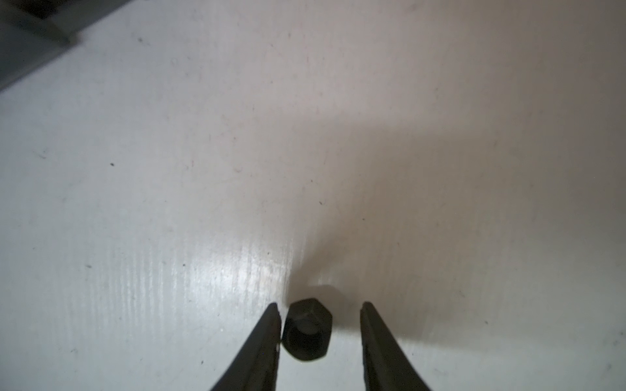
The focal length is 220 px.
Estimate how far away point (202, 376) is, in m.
0.11
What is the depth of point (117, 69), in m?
0.09
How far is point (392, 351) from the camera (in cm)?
6.9
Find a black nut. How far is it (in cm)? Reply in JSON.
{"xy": [303, 327], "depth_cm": 9.7}
